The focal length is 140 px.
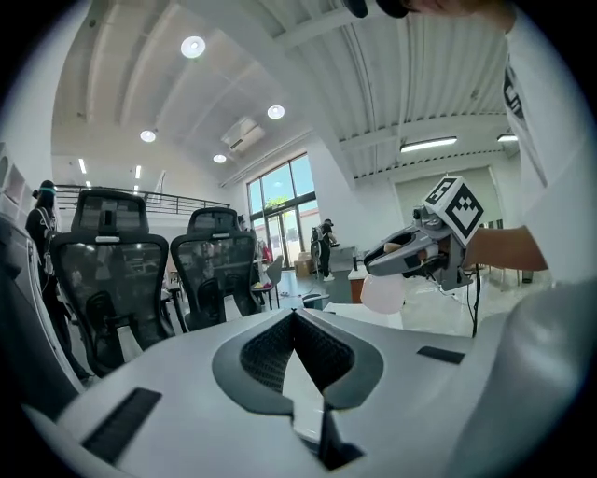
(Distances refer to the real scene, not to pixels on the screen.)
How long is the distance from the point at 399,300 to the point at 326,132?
2244 millimetres

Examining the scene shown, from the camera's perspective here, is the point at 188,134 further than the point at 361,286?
Yes

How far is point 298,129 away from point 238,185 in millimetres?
3647

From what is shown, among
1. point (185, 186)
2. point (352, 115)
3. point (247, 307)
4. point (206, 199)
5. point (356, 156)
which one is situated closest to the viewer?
point (247, 307)

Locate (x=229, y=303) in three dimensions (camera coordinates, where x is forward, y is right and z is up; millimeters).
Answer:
(727, -385, -373)

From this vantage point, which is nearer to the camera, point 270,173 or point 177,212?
point 177,212

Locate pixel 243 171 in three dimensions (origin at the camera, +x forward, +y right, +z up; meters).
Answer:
(5.348, -2.163, 2.846)

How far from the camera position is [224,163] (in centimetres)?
570.2

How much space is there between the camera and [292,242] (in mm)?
5217

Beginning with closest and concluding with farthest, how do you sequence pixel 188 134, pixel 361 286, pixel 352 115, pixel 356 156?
pixel 361 286
pixel 352 115
pixel 356 156
pixel 188 134

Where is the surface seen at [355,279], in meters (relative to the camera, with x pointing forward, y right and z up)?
(1.376, 0.628, -0.422)

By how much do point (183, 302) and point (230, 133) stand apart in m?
5.336

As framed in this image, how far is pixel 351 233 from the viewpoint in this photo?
3.889 meters

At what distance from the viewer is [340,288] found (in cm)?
259.4

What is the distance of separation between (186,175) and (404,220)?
7.746 metres

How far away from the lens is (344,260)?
141.89 inches

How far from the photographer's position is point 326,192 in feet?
13.748

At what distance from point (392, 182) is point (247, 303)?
14.611 feet

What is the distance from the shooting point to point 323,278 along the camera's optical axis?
11.462 ft

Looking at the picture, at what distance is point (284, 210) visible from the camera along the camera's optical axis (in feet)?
17.432

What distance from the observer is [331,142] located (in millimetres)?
1916

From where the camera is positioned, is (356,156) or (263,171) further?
(263,171)

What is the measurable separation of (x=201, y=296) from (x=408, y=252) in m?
0.926
